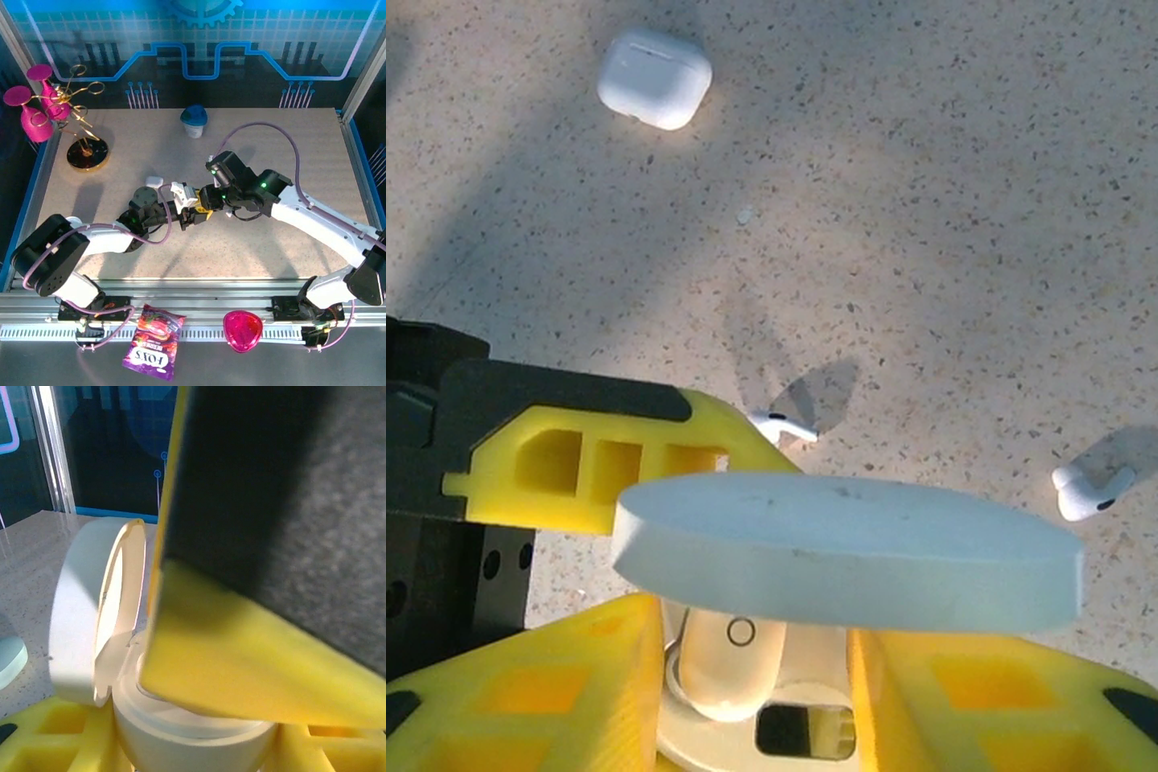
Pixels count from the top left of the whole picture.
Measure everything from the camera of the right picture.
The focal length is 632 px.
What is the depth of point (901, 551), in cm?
6.4
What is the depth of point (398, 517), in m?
0.112
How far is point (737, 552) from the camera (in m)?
0.064
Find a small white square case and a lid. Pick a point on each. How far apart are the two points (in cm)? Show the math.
Small white square case: pixel (656, 77), depth ~ 31.7 cm
Lid: pixel (849, 557), depth ~ 6.3 cm
Offset in the image plane ~ 18.4 cm
Depth offset = 31.7 - 6.3 = 25.4 cm
Total distance = sqrt(offset in the image plane**2 + depth offset**2) = sqrt(18.4**2 + 25.4**2) = 31.4 cm
